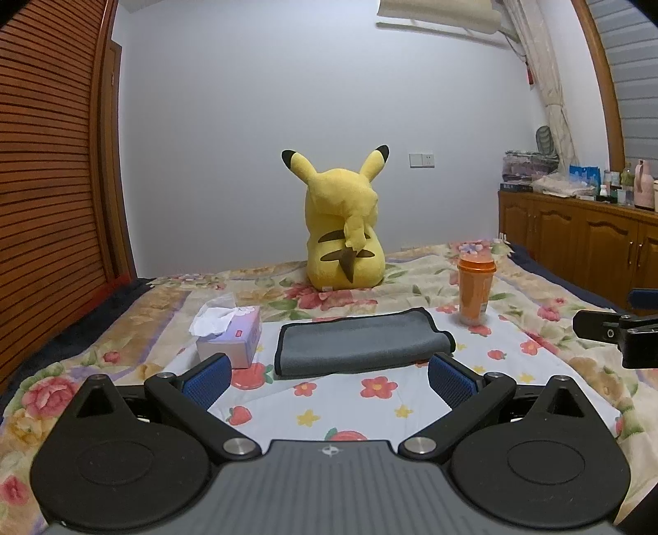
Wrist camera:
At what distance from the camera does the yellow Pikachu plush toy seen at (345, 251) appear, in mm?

836mm

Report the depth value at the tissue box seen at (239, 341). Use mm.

485mm

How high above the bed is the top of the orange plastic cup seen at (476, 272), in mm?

138mm

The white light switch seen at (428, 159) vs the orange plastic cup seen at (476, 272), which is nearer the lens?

the orange plastic cup

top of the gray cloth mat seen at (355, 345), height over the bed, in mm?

30mm

